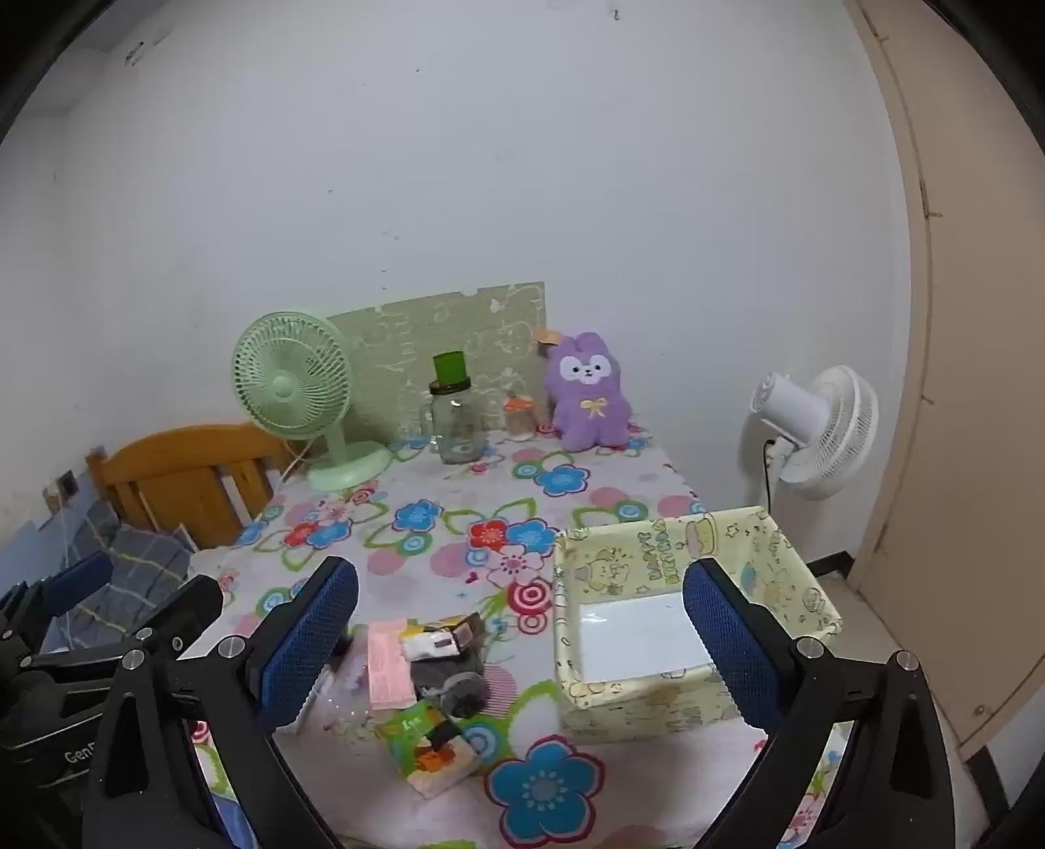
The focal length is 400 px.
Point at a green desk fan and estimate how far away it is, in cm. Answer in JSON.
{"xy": [292, 373], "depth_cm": 52.8}
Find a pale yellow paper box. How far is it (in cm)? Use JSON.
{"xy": [637, 558], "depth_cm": 33.3}
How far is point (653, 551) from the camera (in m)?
0.330
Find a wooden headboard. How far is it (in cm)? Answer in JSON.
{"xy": [176, 479], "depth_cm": 79.7}
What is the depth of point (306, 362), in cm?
53.1
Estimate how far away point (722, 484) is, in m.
0.907
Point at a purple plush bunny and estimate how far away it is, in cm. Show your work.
Location: (582, 379)
Opposite edges: (553, 398), (619, 386)
Size in pixels = √((619 − 553)² + (398 − 386)²) = 67 px
Actual size ≈ 11.9 cm
Distance from the camera = focal length × actual size ÷ size in pixels = 400 × 11.9 ÷ 67 = 71.0 cm
